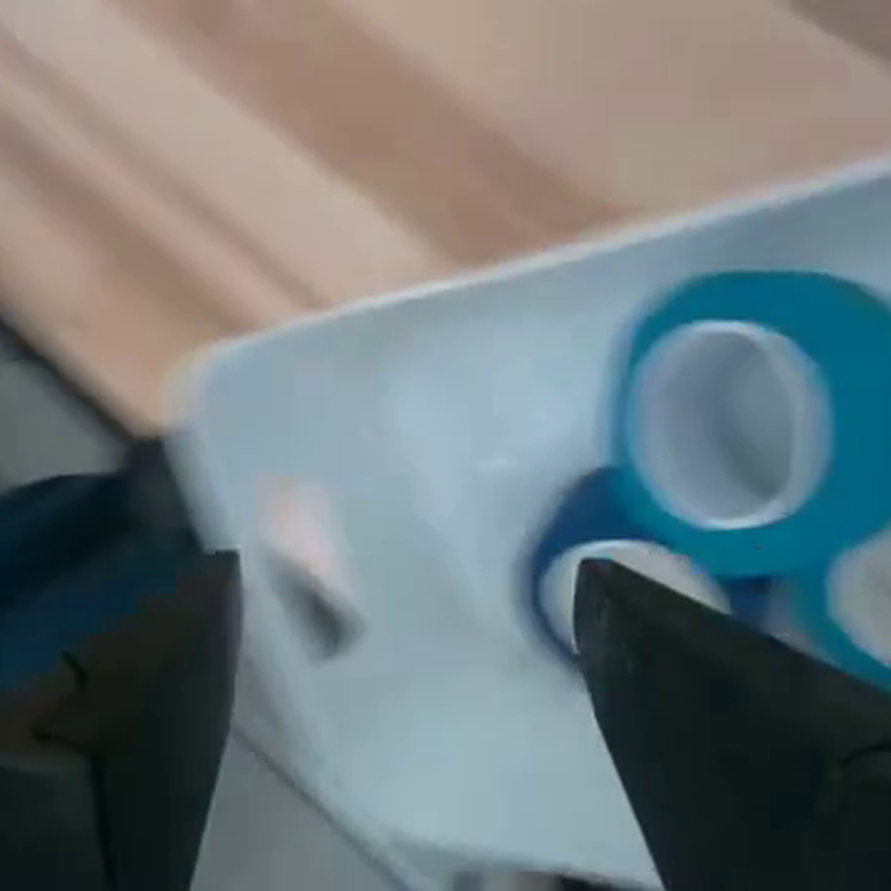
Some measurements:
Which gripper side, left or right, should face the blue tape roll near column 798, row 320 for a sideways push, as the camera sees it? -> right
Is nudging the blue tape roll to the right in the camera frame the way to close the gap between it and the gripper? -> no
